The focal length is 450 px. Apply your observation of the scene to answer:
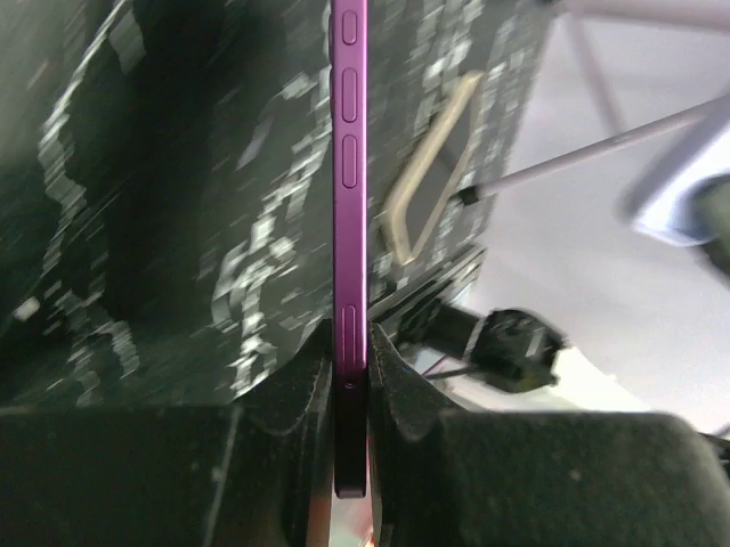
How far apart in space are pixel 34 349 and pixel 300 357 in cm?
7.4

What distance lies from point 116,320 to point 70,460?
121 millimetres

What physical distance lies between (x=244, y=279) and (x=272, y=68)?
0.278 ft

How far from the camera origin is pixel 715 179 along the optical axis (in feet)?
0.613

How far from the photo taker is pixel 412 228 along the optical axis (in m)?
0.381

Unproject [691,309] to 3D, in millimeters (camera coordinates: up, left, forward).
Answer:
(-48, -498, 655)

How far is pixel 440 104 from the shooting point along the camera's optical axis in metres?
0.336

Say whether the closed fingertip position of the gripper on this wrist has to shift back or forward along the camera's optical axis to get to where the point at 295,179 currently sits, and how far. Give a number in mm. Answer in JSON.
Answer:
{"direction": "forward", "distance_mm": 51}

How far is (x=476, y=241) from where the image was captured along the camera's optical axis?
29.11 inches

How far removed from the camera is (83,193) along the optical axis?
0.115 m

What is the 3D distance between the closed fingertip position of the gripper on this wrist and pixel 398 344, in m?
0.341

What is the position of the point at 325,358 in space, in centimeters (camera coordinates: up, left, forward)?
(-2.0, 0.7, 10.8)

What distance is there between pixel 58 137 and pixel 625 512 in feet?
0.415

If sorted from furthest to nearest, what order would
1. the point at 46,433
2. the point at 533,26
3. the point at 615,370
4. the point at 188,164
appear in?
the point at 615,370
the point at 533,26
the point at 188,164
the point at 46,433

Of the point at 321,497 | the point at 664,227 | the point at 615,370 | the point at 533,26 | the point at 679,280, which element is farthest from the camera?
the point at 615,370

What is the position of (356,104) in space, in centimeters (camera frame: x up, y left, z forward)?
(3.8, 0.0, 9.7)

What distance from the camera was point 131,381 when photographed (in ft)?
0.506

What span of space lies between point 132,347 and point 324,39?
0.461 ft

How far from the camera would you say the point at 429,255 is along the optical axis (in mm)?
468

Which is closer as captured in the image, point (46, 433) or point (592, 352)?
point (46, 433)

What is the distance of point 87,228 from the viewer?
0.120 metres

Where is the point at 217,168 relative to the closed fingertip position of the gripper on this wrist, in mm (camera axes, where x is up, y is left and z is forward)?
(56, 46, 5)

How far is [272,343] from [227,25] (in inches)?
5.87

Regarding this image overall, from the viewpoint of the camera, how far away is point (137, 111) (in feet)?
0.396

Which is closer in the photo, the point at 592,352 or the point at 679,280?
the point at 679,280

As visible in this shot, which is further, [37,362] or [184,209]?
[184,209]

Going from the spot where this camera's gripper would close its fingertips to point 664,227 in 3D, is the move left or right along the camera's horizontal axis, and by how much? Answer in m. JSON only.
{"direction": "right", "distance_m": 0.136}
